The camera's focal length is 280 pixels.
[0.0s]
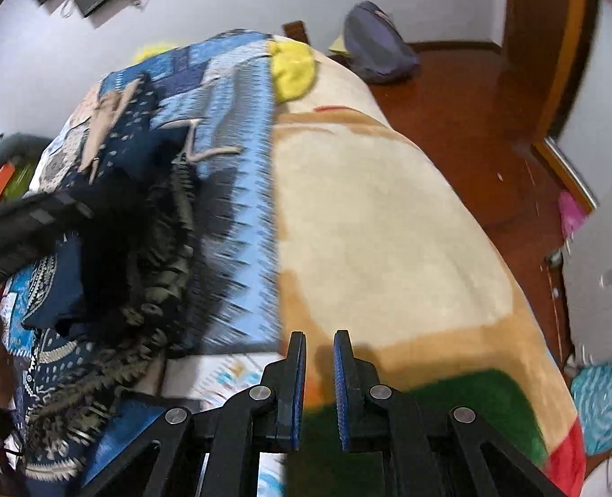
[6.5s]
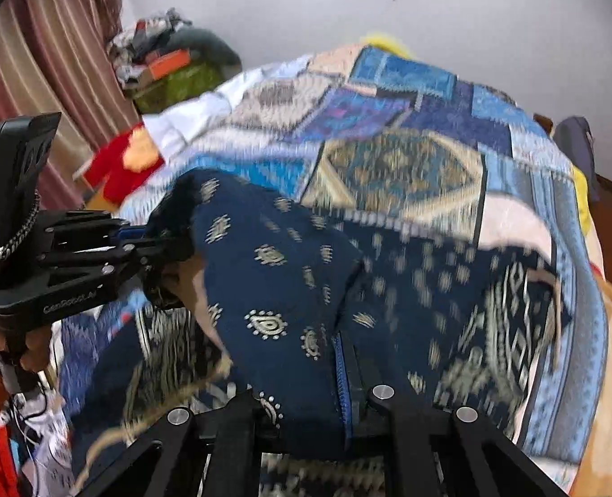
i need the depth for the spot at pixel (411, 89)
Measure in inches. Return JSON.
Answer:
{"value_in": 21.2}
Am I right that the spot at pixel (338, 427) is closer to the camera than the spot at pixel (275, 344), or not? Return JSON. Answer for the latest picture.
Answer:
{"value": true}
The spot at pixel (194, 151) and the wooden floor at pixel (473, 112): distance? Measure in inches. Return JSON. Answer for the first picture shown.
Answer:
{"value_in": 47.9}
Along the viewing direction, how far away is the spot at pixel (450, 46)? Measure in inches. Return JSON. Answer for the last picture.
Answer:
{"value_in": 36.9}
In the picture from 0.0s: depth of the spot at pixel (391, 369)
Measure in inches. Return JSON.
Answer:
{"value_in": 5.1}
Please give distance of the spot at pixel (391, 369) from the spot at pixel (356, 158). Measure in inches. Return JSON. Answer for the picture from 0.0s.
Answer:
{"value_in": 6.1}
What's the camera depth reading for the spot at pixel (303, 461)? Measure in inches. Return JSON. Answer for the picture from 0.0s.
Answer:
{"value_in": 4.2}
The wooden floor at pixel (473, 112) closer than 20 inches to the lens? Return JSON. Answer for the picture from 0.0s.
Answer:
{"value": false}
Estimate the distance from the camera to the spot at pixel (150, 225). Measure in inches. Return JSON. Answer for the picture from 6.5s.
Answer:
{"value_in": 6.6}
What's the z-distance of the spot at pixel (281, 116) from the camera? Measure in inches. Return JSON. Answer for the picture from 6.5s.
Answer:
{"value_in": 21.9}
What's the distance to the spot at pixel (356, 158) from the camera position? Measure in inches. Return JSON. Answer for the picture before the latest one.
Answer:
{"value_in": 8.2}
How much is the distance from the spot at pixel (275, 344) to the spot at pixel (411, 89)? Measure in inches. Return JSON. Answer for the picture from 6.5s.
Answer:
{"value_in": 26.0}
